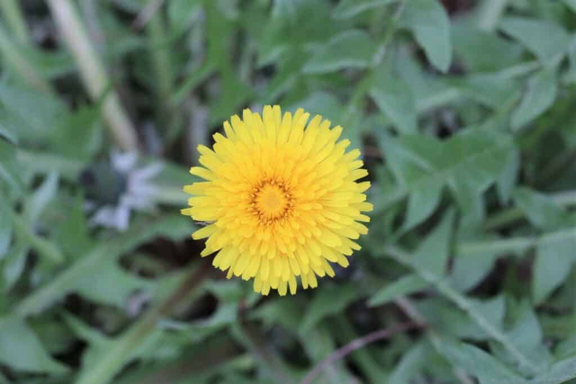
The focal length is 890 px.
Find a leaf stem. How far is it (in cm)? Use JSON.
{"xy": [460, 304], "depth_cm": 23.9}
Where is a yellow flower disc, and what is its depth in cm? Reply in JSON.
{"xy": [279, 198], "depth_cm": 18.5}
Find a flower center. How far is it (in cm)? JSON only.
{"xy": [270, 200], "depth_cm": 18.5}
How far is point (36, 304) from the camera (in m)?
0.262
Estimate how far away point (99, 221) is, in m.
0.287
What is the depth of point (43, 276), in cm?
26.9
